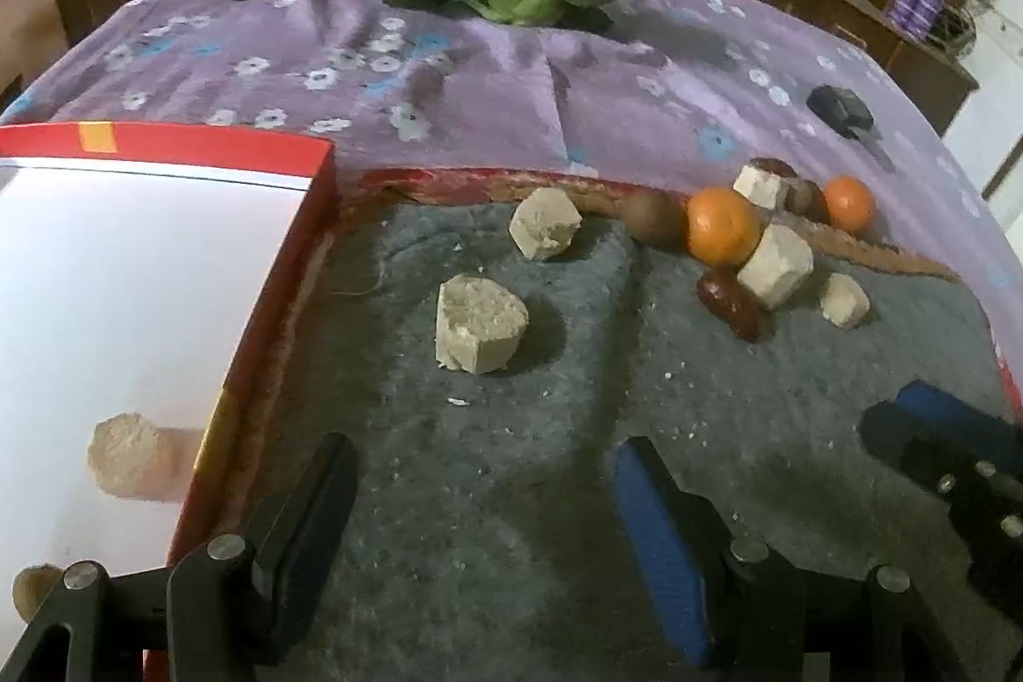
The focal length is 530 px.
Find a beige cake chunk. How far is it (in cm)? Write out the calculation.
Location: (479, 324)
Edges: (437, 319), (523, 332)
Size in pixels = √((523 - 437)² + (332 - 319)²) = 87 px
Physical size ≈ 2.7 cm
Depth = focal length × physical size / size in pixels = 530 × 2.7 / 87 = 16.4 cm
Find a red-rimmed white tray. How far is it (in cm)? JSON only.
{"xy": [72, 275], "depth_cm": 17.3}
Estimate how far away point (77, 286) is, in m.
0.171
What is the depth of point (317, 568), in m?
0.082
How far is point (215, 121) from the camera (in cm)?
24.5
